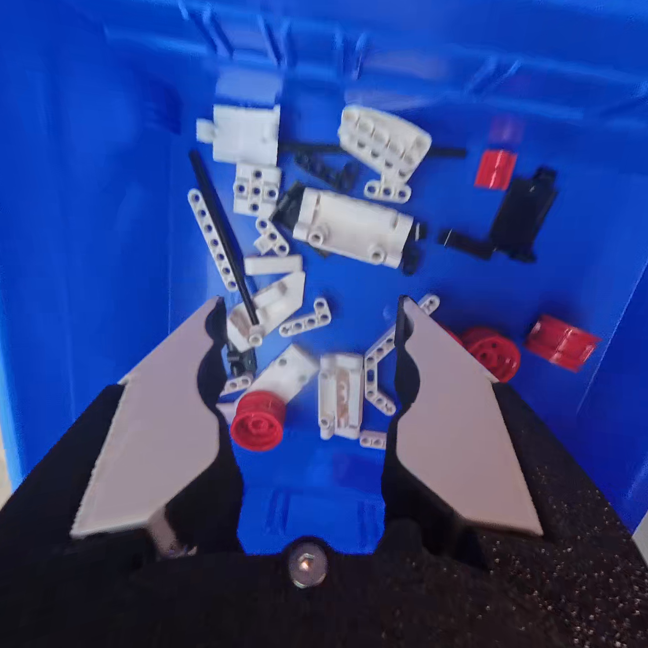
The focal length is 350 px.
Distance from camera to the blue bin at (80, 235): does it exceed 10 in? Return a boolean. false
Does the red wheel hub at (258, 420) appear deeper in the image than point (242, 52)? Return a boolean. true
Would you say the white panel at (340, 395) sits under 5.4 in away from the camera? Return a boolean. false
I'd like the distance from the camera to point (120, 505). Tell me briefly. Approximately 2.4 in.
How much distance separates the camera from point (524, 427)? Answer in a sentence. Its depth is about 3.1 in.
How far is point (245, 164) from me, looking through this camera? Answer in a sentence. It's about 7.1 in away.
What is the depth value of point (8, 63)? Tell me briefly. 3.9 in from the camera.
